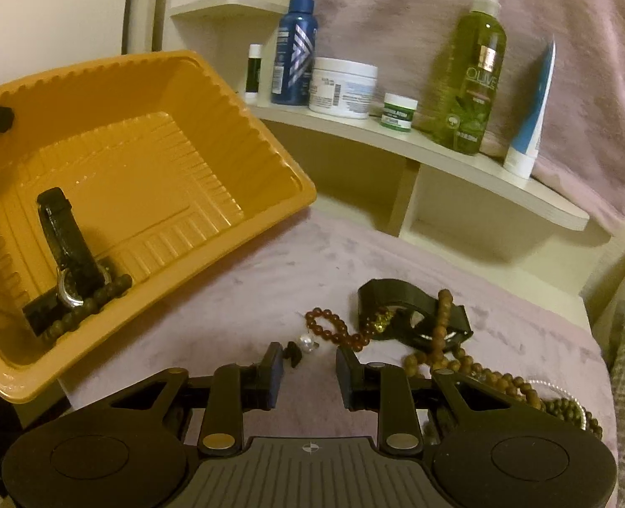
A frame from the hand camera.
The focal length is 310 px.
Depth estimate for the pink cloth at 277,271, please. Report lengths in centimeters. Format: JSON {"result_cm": 22.7}
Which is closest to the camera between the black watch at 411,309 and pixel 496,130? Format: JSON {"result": "black watch at 411,309"}
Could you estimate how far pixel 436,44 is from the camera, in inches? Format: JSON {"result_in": 9.6}
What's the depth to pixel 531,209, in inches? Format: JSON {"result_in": 7.7}
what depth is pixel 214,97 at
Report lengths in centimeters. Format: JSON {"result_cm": 26.8}
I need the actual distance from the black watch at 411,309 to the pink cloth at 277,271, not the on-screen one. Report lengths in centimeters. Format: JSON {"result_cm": 10.0}
